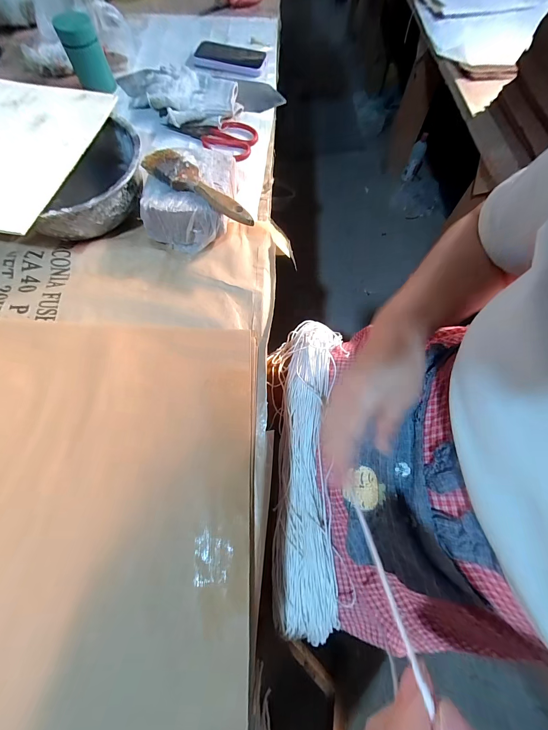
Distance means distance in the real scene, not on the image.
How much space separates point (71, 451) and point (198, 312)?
8.42 inches

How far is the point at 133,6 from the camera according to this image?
0.798 m

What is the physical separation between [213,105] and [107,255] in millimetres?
358

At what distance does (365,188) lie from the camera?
53.37 inches

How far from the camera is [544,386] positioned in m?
0.149

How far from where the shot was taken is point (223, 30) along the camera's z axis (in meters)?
0.661

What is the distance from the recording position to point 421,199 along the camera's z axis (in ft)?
4.124

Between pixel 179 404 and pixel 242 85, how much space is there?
0.705m

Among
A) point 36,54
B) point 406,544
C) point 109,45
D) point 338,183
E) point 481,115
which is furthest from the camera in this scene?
point 338,183

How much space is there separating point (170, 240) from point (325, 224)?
3.834 ft

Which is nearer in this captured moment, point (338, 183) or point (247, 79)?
point (247, 79)

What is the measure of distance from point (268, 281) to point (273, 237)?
85 millimetres

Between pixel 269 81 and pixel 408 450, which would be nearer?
pixel 408 450

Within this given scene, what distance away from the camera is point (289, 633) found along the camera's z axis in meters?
0.365

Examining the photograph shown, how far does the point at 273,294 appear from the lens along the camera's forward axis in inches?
15.50

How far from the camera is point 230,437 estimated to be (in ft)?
1.045

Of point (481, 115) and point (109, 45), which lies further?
point (481, 115)

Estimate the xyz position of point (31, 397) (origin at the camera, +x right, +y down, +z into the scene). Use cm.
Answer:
(-25.5, 3.5, 29.5)

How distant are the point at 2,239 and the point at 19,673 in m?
0.516

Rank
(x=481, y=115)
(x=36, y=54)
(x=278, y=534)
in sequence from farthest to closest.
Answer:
1. (x=481, y=115)
2. (x=36, y=54)
3. (x=278, y=534)

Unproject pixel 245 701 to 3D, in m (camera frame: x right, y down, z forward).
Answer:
(-0.024, 0.283, 0.236)

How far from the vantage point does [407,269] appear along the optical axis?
1.365 m

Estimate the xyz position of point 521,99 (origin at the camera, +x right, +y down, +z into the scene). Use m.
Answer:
(0.603, -0.647, 0.683)
